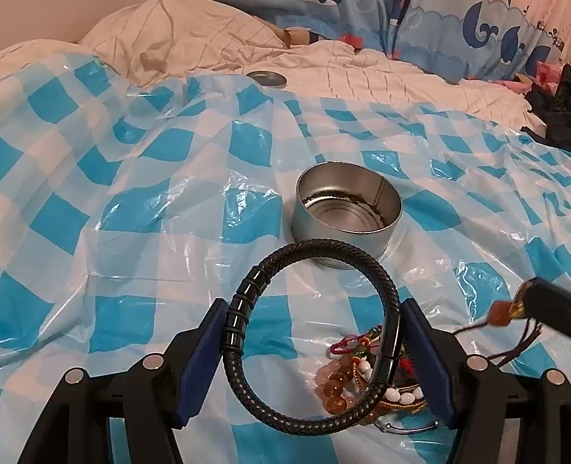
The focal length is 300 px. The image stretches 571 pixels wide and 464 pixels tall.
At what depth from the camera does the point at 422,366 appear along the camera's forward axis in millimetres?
83

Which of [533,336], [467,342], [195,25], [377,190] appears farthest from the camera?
[195,25]

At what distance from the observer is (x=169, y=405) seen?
6.4cm

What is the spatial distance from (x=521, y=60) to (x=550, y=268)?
139.0cm

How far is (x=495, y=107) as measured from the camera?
2.380 feet

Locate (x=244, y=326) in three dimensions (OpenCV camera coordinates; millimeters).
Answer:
(-17, 37, 112)

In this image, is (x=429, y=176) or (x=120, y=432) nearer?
(x=120, y=432)

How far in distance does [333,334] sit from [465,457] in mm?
168

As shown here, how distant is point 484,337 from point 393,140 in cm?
32.0

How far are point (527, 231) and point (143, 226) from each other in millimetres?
388

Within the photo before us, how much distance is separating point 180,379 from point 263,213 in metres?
0.21

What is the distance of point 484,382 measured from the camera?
0.06 m

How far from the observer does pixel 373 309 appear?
0.743 feet

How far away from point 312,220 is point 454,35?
1.04m

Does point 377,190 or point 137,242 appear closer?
point 137,242

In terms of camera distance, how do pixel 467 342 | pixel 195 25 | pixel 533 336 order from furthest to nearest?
pixel 195 25, pixel 467 342, pixel 533 336

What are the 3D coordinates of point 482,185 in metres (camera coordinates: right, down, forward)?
(0.280, -0.066, 0.350)

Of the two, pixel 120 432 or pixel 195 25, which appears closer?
pixel 120 432

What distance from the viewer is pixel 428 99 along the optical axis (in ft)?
2.24

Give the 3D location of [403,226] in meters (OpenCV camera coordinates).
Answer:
(0.124, -0.006, 0.294)

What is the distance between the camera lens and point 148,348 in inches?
6.71

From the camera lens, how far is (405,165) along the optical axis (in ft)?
1.25

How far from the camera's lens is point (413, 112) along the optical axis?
1.790 feet
